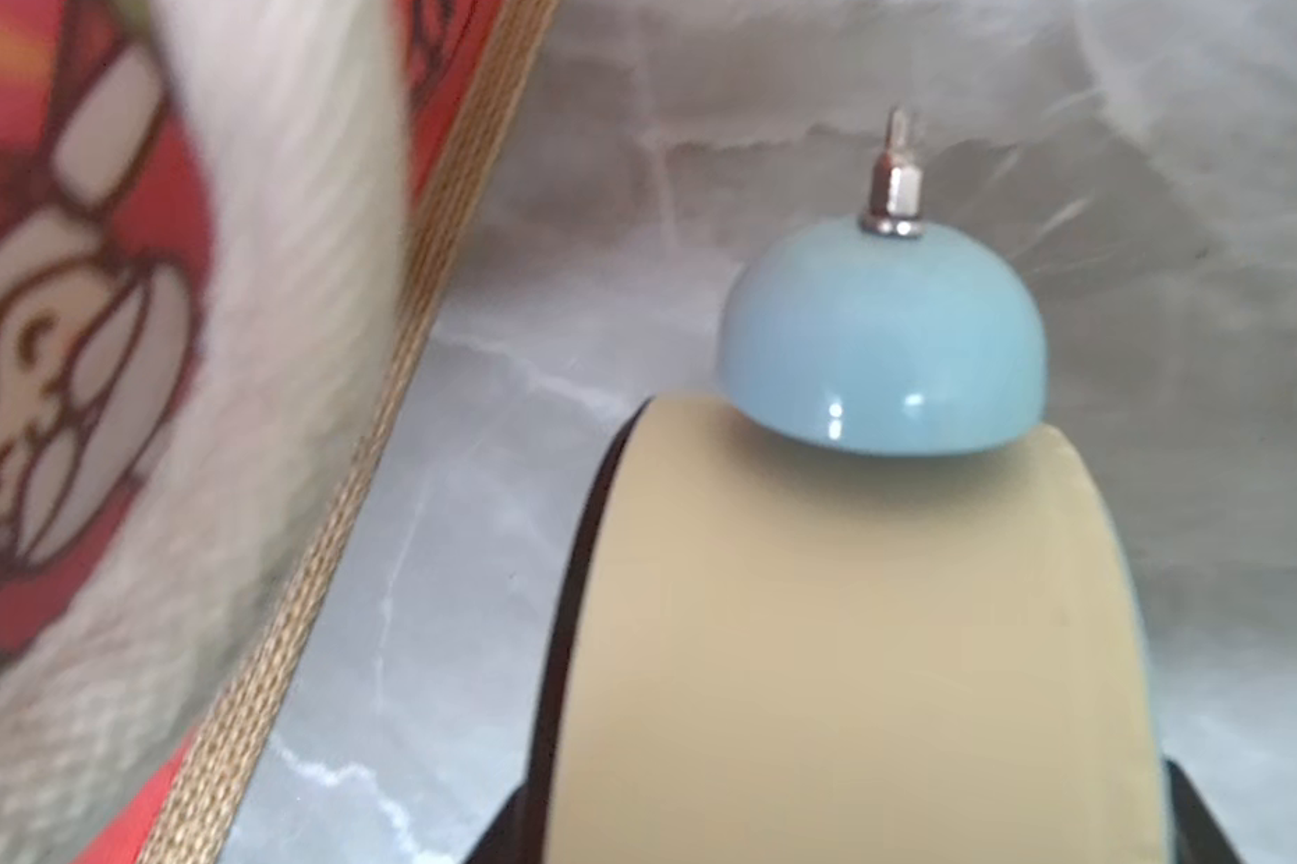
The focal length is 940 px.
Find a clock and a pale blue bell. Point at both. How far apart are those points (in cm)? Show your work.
Clock: at (847, 697), depth: about 7.4 cm
Pale blue bell: at (882, 342), depth: about 8.3 cm
Difference in the image plane: about 2.6 cm
Depth difference = 8.3 - 7.4 = 0.9 cm
Distance = sqrt(difference in the image plane^2 + depth difference^2) = sqrt(2.6^2 + 0.9^2) = 2.8 cm
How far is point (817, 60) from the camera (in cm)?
20.3
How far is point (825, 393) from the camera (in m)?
0.084
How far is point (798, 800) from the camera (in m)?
0.071
